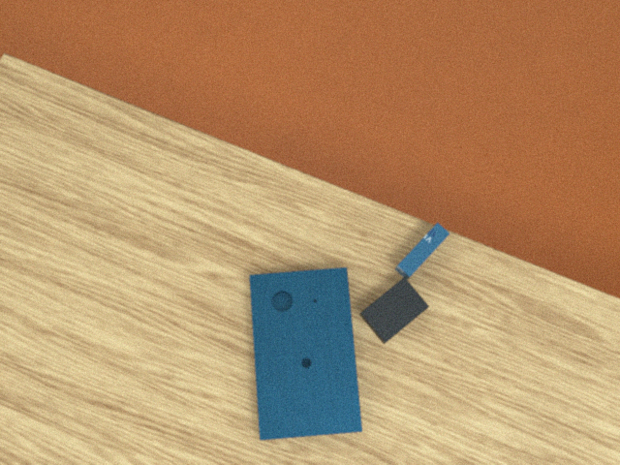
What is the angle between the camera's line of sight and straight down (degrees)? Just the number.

13

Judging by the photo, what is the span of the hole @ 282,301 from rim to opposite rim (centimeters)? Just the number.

2.7

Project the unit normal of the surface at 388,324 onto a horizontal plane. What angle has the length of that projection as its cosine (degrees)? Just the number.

90

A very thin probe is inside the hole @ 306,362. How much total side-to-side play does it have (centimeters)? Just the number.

1.3

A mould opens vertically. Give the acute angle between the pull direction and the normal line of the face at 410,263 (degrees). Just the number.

0

